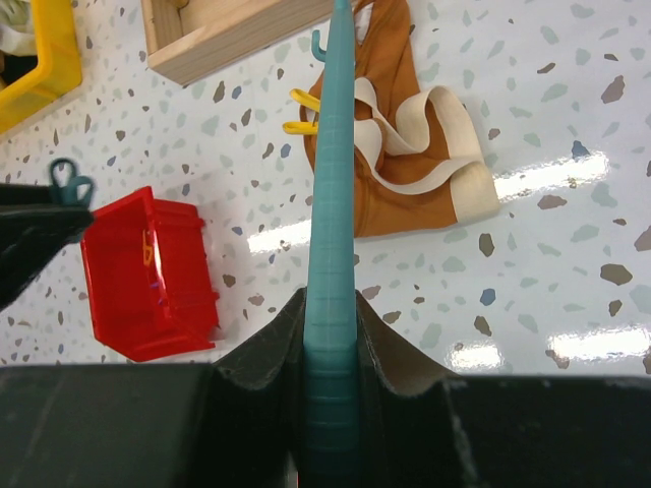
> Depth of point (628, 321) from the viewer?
0.309 m
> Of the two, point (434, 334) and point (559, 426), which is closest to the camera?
point (559, 426)
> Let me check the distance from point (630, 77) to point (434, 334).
0.262 m
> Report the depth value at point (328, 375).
0.087 m
